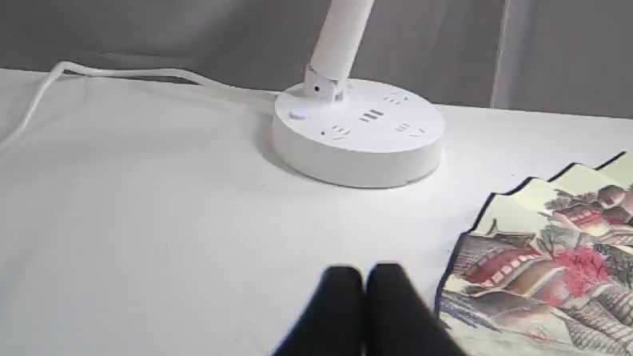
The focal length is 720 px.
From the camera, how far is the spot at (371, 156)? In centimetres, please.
55.3

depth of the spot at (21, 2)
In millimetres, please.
1476

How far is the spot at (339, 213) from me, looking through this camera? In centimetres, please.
52.9

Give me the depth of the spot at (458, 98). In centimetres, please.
155.9

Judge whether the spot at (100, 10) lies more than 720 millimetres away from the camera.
Yes.

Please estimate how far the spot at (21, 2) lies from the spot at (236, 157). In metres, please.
1.081

